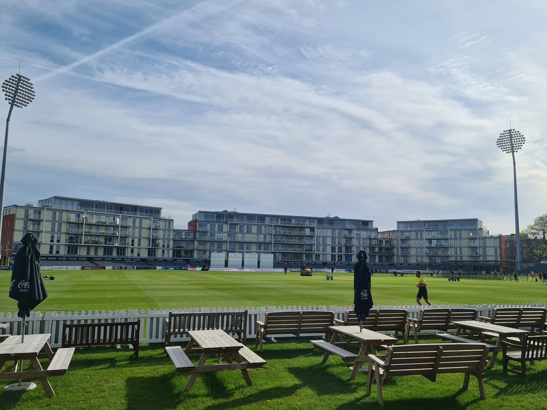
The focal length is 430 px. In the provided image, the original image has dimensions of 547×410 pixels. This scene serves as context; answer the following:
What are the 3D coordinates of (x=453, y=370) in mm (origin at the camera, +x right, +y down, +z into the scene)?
(2973, 2740, 6975)

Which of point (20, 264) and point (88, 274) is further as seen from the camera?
point (88, 274)

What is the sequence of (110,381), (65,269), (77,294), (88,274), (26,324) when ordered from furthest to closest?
(65,269)
(88,274)
(77,294)
(26,324)
(110,381)

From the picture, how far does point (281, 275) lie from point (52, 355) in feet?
170

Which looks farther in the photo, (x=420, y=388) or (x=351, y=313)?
(x=351, y=313)

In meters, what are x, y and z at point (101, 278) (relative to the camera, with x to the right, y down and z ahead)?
(-17.22, 7.38, 43.39)

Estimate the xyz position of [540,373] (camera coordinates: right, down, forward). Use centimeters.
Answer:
(567, 359, 892)

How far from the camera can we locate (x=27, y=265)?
8.45 meters

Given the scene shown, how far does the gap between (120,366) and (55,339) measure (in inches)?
113

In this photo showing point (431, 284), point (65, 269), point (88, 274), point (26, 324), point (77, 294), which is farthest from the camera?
point (65, 269)

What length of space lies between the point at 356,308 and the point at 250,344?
11.2 ft

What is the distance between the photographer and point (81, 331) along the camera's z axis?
1002 centimetres

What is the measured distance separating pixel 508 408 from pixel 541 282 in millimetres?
51562

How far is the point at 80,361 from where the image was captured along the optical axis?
31.5 feet

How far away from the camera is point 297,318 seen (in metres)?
11.1

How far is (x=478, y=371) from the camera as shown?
23.5 feet

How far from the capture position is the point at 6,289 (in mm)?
27739

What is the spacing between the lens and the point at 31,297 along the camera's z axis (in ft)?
27.8

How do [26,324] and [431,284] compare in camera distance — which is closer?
[26,324]

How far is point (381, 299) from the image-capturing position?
81.2 feet

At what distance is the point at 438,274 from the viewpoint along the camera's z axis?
76.5 m

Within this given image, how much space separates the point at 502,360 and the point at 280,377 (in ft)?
17.2

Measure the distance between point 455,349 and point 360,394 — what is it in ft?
5.87
